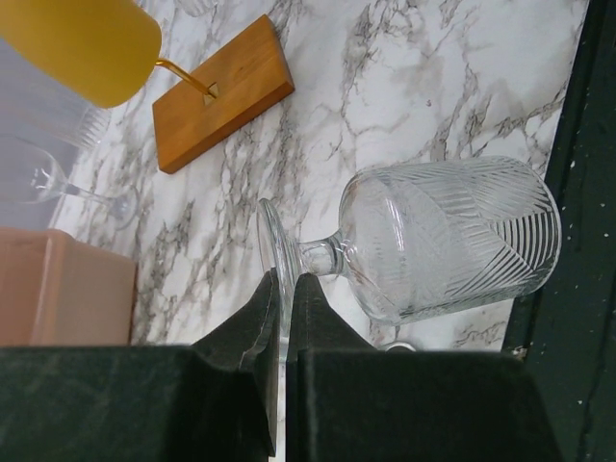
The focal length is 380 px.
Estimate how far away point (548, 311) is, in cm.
26.7
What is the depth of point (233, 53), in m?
0.480
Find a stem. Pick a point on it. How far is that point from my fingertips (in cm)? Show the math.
Where the fingertips would meet: at (294, 283), depth ≈ 14.9 cm
Stem: at (321, 259), depth ≈ 14.9 cm
Forward = object depth - fingertip depth = 14.9 - 14.9 = 0.0 cm
Right of the fingertips ≈ 1.1 cm
Down from the fingertips ≈ -0.9 cm
Straight-line distance = sqrt(forward^2 + right^2 + down^2) = sqrt(0.0^2 + 1.1^2 + (-0.9)^2) = 1.4 cm
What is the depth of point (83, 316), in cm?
42.1
